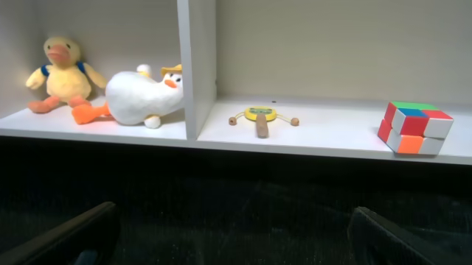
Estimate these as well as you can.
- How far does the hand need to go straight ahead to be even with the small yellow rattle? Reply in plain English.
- About 25.8 cm, forward only.
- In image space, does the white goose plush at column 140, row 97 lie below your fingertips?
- No.
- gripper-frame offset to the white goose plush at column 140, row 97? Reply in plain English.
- It's 13.1 cm left, 3.5 cm down and 23.2 cm forward in the gripper's frame.
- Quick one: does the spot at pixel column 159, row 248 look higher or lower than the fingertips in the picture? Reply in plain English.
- The spot at pixel column 159, row 248 is lower in the picture.
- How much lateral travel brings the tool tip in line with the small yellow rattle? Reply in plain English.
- That's 3.3 cm right.
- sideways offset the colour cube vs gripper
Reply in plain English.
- Something like 20.2 cm right.
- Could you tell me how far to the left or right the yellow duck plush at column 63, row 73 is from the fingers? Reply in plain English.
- 29.0 cm left.
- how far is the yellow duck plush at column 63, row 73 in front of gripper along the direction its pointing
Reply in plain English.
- 32.0 cm more.
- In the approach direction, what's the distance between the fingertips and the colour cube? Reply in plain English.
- About 17.6 cm along the axis.
